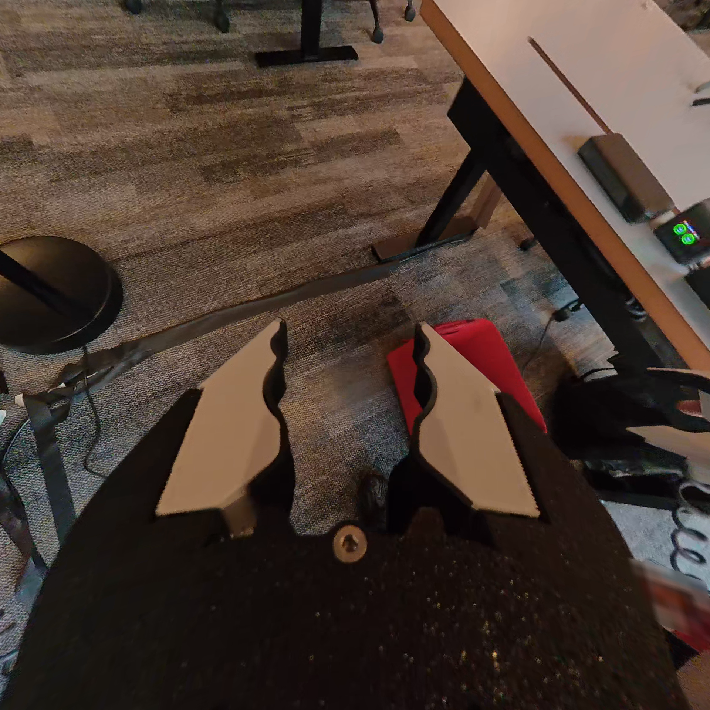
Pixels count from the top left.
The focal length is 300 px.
> Camera-to-spot at pixel (320, 229) range?
A: 49.7 in B: 203.5 in C: 100.6 in D: 24.6 in
A
> How far back from the lens is the spot at pixel (84, 370)?
A: 35.8 in B: 55.1 in
A
> How far away does the spot at pixel (187, 23) sit from the point where this was shot?
A: 31.0 in B: 16.5 in C: 8.8 in D: 58.2 in
D
> Out of the spot at pixel (281, 438) and the spot at pixel (685, 539), which is closer in?
A: the spot at pixel (281, 438) B: the spot at pixel (685, 539)
A
> Along the viewing direction, how far away is the spot at pixel (213, 111)?
A: 106.9 in B: 52.8 in
B
